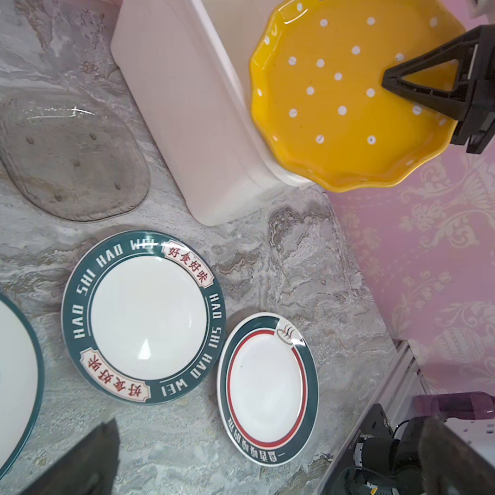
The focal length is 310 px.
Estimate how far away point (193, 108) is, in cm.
34.9
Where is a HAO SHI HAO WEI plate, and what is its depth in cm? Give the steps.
Location: (142, 312)
Edge pixels: (132, 401), (155, 231)
Size in pixels = sqrt((155 - 132)^2 + (401 - 231)^2) = 172 px
Physical size ≈ 17.7 cm
Distance from the camera = focal length * physical size / size in pixels = 310 * 17.7 / 172 = 31.9 cm
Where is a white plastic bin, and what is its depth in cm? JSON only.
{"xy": [188, 32], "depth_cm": 31.3}
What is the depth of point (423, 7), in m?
0.28
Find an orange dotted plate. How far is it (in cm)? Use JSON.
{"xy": [345, 134], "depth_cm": 30.2}
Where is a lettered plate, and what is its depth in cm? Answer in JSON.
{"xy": [269, 390], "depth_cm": 43.5}
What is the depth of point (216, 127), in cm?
33.6
